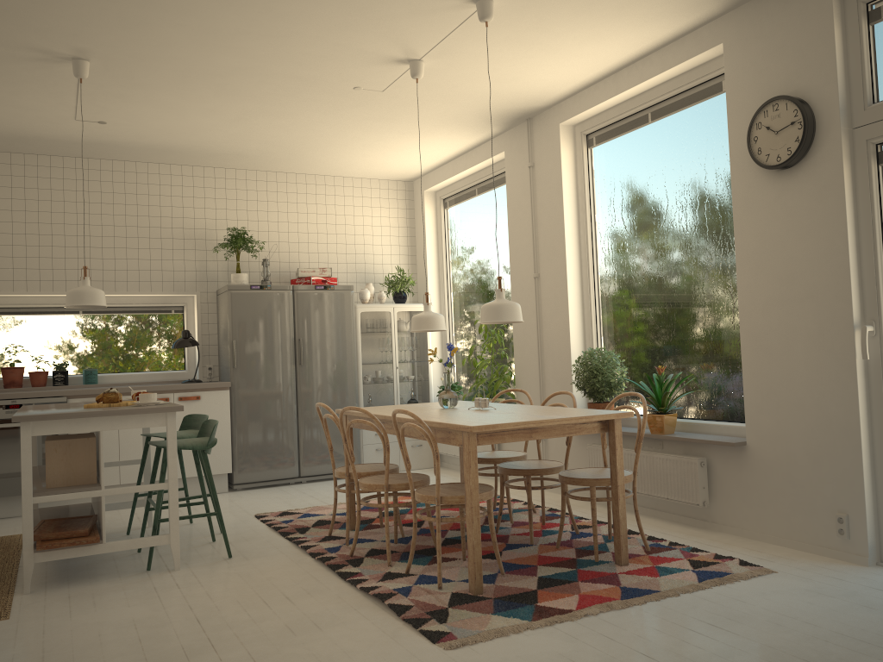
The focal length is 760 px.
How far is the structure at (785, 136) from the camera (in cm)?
391.3
